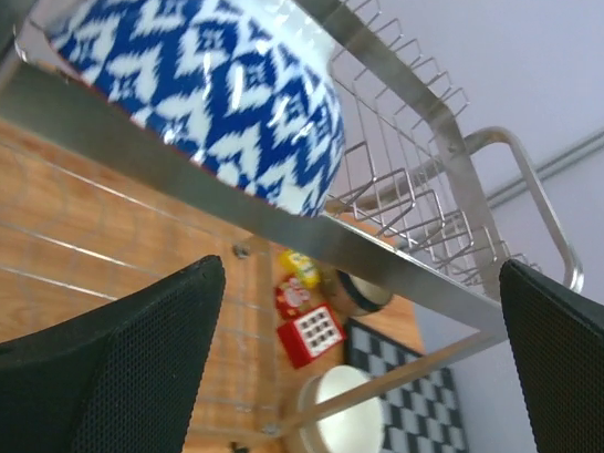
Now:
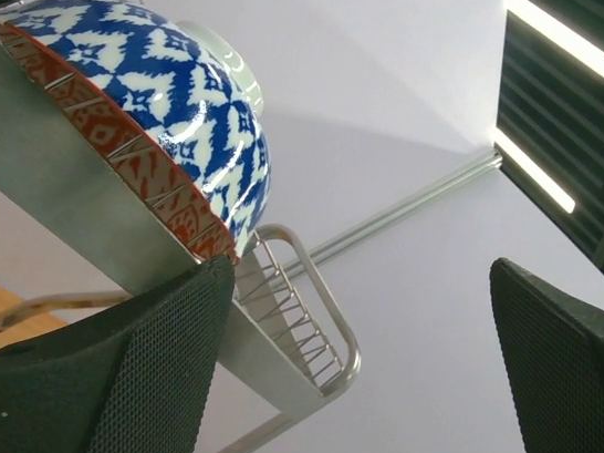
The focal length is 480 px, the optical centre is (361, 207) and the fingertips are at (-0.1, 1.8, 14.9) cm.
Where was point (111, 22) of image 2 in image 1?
[140, 36]
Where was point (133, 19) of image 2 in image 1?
[161, 23]
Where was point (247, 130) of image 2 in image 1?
[297, 116]
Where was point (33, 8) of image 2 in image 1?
[81, 24]
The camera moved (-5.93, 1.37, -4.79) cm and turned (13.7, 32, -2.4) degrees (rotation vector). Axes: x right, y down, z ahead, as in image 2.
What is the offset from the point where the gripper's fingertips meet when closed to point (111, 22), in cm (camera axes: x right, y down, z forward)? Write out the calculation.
In image 1: (140, 36)
Lens distortion: small
With the camera's turn undone = (140, 36) rotated by (-13.7, -32, 2.4) degrees = (-309, 77)
Shift in x = -309 − 111 = -420 px
Pixels from centre = -309 − 361 = -670 px
Depth = (focal length × move right − pixels from centre × move ahead) ÷ shift = (480 × (-5.93) − (-670) × (-4.79)) ÷ (-420) = (-2846.4 − 3209.3) ÷ (-420) = -6055.7 ÷ (-420) = 14.4 cm
Right of the camera = (x − centre x) × depth ÷ focal length = (111 − 361) × 14.4 ÷ 480 = -7.5 cm
Down from the camera = (y − centre y) × depth ÷ focal length = (22 − 207) × 14.4 ÷ 480 = -5.5 cm
From the fingertips = (right, down, depth) − fingertips = (-7.5, -5.5, 14.4) − (-0.1, 1.8, 14.9) = (-7.4, -7.3, -0.5) cm
If I closed now, would that point be between the fingertips? no
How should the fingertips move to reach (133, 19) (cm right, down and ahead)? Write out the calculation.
In image 1: (161, 23)
Lens distortion: small
With the camera's turn undone = (161, 23) rotated by (-13.7, -32, 2.4) degrees = (-255, 67)
Shift in x = -255 − 133 = -388 px
Pixels from centre = -255 − 361 = -616 px
Depth = (focal length × move right − pixels from centre × move ahead) ÷ shift = (480 × (-5.93) − (-616) × (-4.79)) ÷ (-388) = (-2846.4 − 2950.64) ÷ (-388) = -5797.04 ÷ (-388) = 14.9 cm
Right of the camera = (x − centre x) × depth ÷ focal length = (133 − 361) × 14.9 ÷ 480 = -7.1 cm
Down from the camera = (y − centre y) × depth ÷ focal length = (19 − 207) × 14.9 ÷ 480 = -5.8 cm
From the fingertips = (right, down, depth) − fingertips = (-7.1, -5.8, 14.9) − (-0.1, 1.8, 14.9) = (-7.0, -7.6, 0.0) cm
If I closed now, would that point be between the fingertips? no
